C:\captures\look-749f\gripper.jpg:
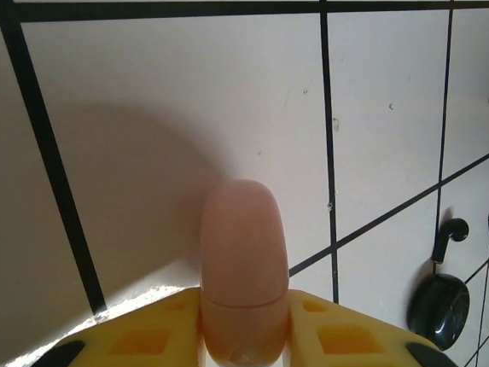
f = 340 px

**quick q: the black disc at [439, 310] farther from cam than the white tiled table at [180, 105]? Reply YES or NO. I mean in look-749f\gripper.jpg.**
YES

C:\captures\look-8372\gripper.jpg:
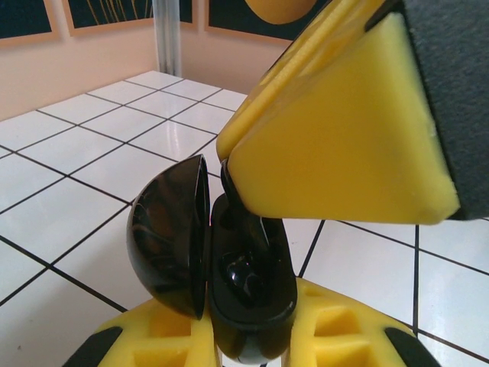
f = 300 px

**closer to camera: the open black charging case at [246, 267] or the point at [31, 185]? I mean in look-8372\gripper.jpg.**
The open black charging case at [246, 267] is in front.

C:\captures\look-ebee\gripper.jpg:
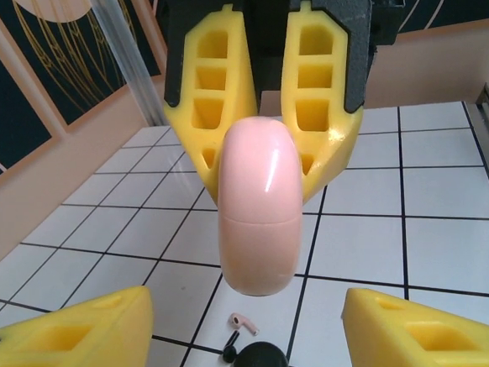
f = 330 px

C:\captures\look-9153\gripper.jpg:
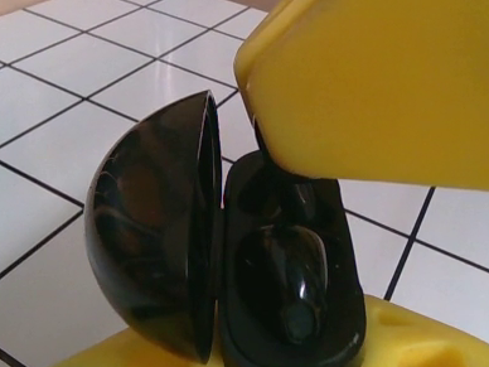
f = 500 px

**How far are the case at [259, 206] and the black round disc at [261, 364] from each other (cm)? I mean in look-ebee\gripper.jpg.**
approx 26.2 cm

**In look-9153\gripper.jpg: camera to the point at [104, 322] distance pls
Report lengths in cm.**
Looks like 28.1 cm.

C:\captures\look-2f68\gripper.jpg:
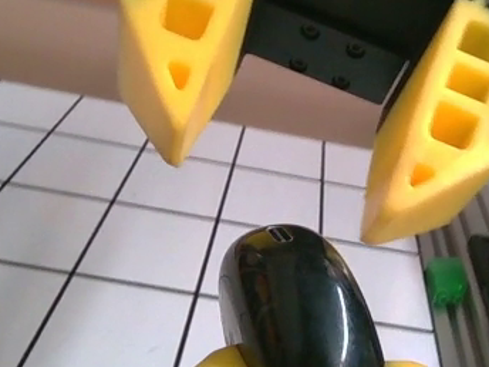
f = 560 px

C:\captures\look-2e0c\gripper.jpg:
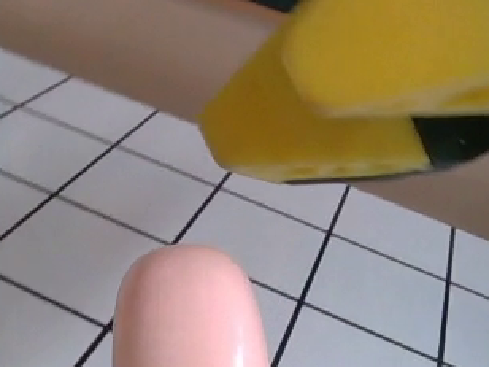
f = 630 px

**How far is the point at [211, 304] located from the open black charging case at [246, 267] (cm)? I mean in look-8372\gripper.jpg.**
1.1 cm or so.

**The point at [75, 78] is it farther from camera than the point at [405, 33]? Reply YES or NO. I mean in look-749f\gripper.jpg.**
NO

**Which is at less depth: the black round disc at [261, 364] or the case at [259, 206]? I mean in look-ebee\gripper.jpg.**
The case is nearer.

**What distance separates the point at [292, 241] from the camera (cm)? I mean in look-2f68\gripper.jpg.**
Estimated at 8.9 cm.

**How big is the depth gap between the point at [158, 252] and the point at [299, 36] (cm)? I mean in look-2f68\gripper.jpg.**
It's 31.3 cm farther away.

